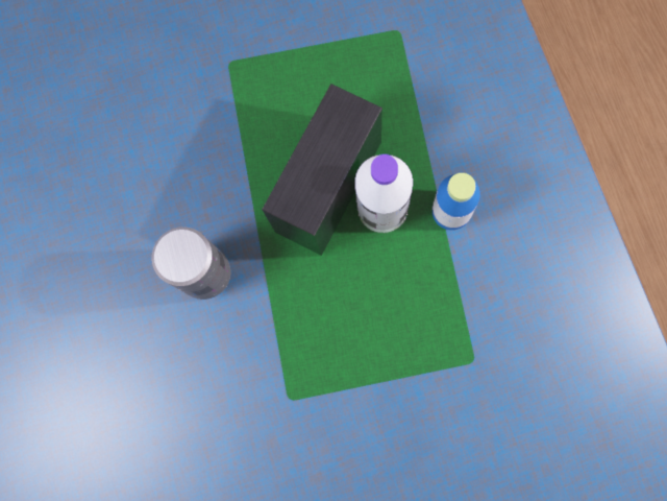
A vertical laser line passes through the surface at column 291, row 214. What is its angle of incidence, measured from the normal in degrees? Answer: 0
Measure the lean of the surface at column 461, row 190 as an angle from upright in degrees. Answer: 90
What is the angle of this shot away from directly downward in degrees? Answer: 11
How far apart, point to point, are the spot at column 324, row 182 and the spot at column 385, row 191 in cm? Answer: 7.3
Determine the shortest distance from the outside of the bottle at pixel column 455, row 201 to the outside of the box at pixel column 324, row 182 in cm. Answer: 9.6
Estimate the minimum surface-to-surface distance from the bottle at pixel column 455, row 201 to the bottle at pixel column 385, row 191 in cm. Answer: 3.1
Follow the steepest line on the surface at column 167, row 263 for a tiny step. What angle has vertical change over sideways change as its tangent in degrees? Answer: 0
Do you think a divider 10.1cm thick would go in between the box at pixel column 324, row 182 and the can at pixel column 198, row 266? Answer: No
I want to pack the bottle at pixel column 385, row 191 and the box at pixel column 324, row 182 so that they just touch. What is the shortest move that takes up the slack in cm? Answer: 0.9
